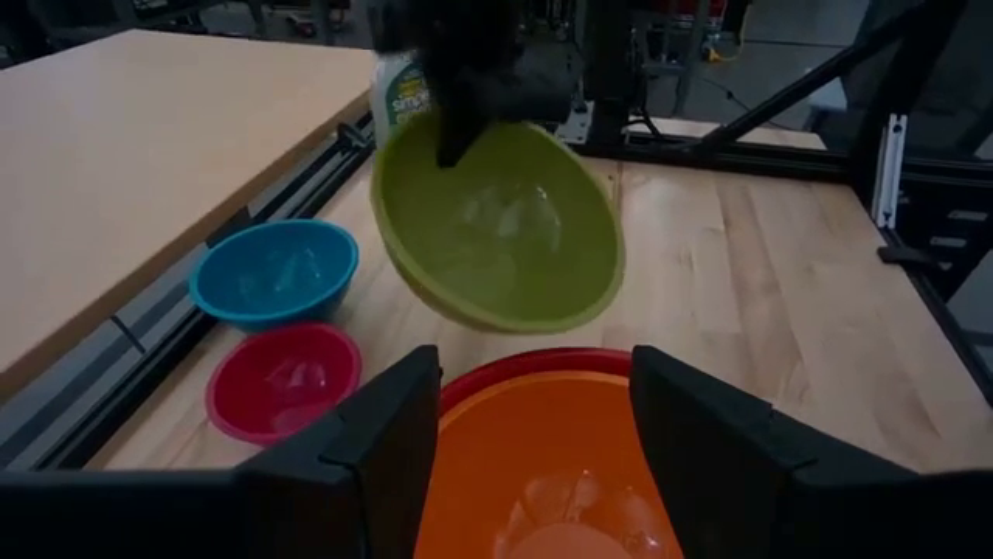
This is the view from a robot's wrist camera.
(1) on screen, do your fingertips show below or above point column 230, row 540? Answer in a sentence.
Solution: The fingertips appear above point column 230, row 540 in the frame.
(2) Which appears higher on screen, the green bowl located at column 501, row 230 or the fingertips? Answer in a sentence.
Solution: The green bowl located at column 501, row 230 is higher in the image.
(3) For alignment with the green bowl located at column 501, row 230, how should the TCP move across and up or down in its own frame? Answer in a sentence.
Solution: Move the gripper 0.4 inches left and 1.5 inches down.
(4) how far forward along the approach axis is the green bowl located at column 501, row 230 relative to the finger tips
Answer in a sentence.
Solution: It's 11.1 inches.
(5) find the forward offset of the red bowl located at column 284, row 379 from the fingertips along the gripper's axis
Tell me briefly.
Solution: Looks like 11.1 inches.
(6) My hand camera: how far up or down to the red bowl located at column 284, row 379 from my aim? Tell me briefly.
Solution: Approximately 6.7 inches down.
